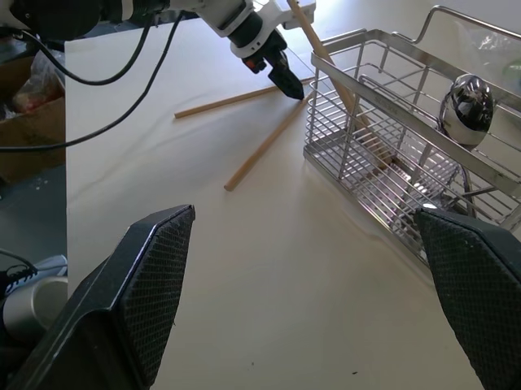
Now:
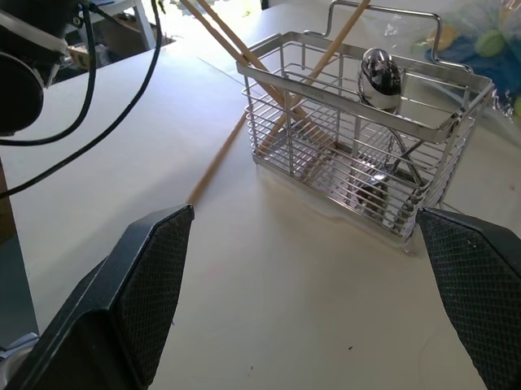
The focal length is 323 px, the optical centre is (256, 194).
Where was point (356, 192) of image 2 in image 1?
[402, 216]
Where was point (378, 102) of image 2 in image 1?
[458, 134]
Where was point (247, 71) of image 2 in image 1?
[321, 64]
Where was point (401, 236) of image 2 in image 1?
hidden
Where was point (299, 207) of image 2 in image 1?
[338, 215]
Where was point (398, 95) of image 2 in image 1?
[483, 132]
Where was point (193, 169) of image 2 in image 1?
[240, 148]
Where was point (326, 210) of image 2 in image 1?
[364, 225]
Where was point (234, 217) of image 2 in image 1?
[270, 208]
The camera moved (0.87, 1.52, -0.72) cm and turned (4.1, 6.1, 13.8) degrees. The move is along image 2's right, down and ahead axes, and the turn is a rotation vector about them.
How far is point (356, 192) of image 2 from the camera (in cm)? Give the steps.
Same point in image 1: (402, 216)
Lens distortion: small
Corrected for the turn = (402, 216) rotated by (-4.1, -6.1, -13.8) degrees = (367, 208)
Disparity in y = 208 - 192 = 16 px
Pixels from centre = 208 - 194 = 14 px
Depth = (focal length · move down - pixels from centre · move ahead) / disparity = (323 · 1.52 - 14 · (-0.72)) / 16 = (490.96 - (-10.08)) / 16 = 501.04 / 16 = 31.3 cm
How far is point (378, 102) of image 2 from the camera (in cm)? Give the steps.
Same point in image 1: (458, 134)
Lens distortion: small
Corrected for the turn = (458, 134) rotated by (-4.1, -6.1, -13.8) degrees = (395, 121)
Disparity in y = 121 - 102 = 19 px
Pixels from centre = 121 - 194 = -73 px
Depth = (focal length · move down - pixels from centre · move ahead) / disparity = (323 · 1.52 - (-73) · (-0.72)) / 19 = (490.96 - 52.56) / 19 = 438.4 / 19 = 23.1 cm
